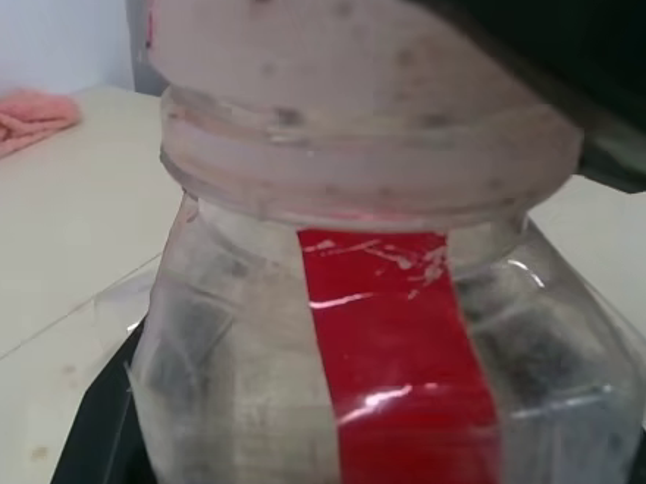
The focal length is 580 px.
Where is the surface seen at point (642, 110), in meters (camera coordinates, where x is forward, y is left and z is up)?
(0.068, -0.036, 0.015)

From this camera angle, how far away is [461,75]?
64 millimetres

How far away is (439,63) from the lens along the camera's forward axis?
6.3 centimetres

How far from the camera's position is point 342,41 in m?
0.06

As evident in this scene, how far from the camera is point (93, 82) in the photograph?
78.1 cm

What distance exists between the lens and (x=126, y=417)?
0.206 ft

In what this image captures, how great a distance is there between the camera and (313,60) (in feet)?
0.21

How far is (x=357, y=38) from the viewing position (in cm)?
6.1

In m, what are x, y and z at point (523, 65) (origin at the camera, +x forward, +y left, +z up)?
(0.061, -0.021, 0.018)

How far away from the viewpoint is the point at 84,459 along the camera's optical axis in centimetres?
6.0

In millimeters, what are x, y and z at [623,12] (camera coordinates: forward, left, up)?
(61, -31, 24)

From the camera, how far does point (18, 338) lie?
1.072 feet
